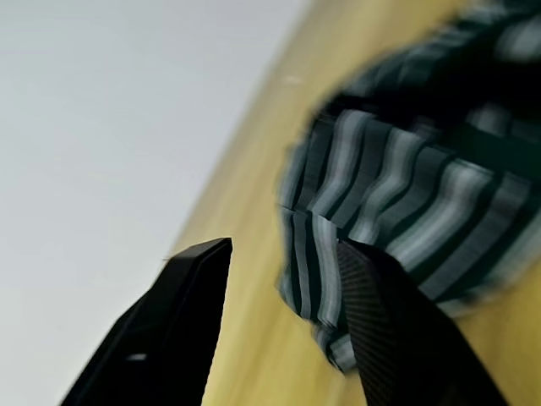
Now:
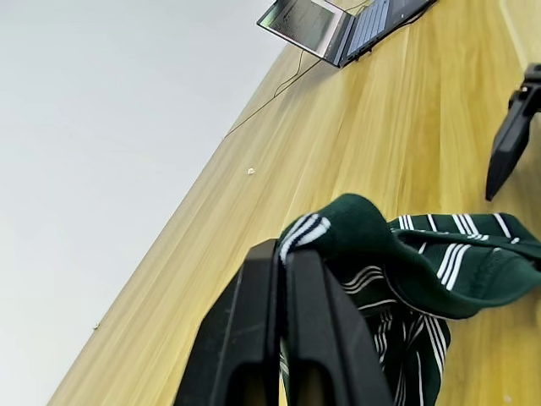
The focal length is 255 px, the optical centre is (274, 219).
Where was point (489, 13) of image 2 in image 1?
out of view
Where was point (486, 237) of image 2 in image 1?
moved
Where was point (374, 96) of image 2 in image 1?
out of view
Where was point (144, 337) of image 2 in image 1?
hidden
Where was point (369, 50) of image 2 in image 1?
out of view
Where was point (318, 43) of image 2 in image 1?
out of view
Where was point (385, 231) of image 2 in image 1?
on the gripper
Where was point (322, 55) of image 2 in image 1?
out of view
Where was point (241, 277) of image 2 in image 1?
on the gripper
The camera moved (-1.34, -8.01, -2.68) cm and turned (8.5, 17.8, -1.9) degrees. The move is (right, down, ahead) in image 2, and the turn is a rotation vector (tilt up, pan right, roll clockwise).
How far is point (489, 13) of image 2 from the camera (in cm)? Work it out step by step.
Same point in image 1: out of view, so can't triangulate
Depth: about 33.0 cm
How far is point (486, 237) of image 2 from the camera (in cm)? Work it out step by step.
Same point in image 1: it moved, so can't triangulate
Depth: about 16.7 cm
